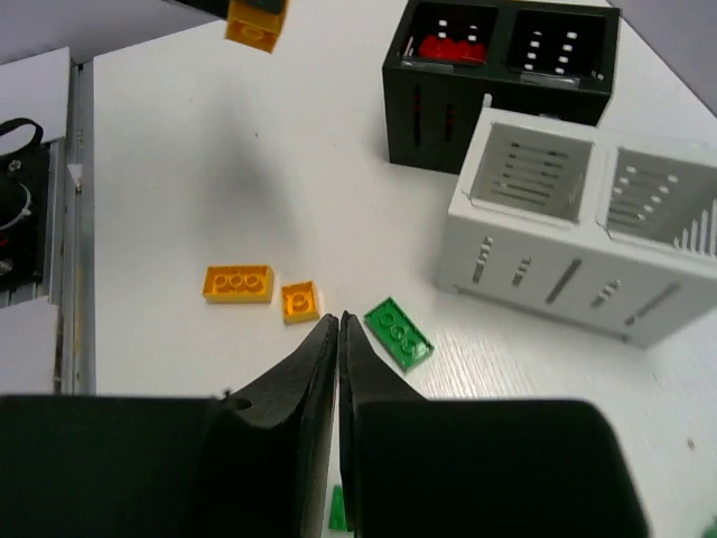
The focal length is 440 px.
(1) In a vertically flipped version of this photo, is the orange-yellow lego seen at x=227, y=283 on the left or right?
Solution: Left.
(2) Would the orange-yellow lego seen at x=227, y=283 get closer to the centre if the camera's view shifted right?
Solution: No.
